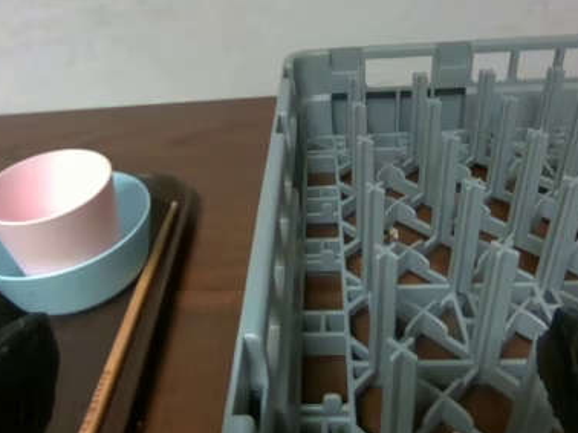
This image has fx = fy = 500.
### What forward advance puts the fingertips level with the glossy pink cup?
That'd be 0.204 metres.

### You're trying to reach the light-blue bowl near (66,291). Move left or right?
I'd say left.

### Tell me whether the glossy pink cup is left or right of the end effector.
The answer is left.

### Would moving the gripper 0.3 metres in its pointing direction leave it still before the light-blue bowl near (66,291)? True or false?
false

